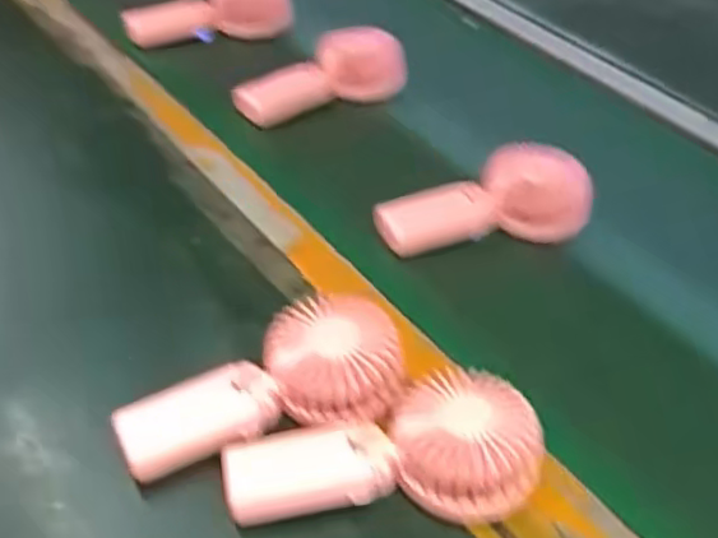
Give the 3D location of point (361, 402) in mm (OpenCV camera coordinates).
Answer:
(2, 84, 504)

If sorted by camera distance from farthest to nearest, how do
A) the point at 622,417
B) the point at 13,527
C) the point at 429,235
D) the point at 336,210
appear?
the point at 336,210 → the point at 429,235 → the point at 622,417 → the point at 13,527

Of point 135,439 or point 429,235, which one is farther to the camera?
point 429,235

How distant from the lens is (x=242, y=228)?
65.4 centimetres

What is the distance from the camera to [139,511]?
1.516 ft

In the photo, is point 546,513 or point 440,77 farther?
point 440,77

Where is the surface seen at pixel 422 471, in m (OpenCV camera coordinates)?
(0.037, 0.116, 0.459)

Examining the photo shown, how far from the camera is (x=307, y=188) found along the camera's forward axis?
2.738 ft

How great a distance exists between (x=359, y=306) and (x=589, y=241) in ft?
0.817

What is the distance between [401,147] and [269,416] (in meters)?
0.413

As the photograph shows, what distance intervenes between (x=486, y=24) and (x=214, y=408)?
25.99 inches

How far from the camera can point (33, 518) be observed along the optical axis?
454mm

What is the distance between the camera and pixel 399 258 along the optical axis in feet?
2.122

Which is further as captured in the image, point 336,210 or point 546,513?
point 336,210

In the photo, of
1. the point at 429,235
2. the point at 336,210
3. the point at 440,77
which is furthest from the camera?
the point at 440,77

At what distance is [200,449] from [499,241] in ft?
1.019

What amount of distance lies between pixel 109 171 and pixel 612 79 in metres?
0.526

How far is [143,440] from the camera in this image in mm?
472

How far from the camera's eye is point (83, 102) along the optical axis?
29.96 inches

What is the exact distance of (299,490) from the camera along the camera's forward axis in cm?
45.5

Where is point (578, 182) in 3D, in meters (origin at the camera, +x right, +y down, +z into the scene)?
(0.180, -0.071, 0.659)

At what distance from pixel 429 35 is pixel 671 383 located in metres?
0.557

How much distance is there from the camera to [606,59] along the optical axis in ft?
2.891
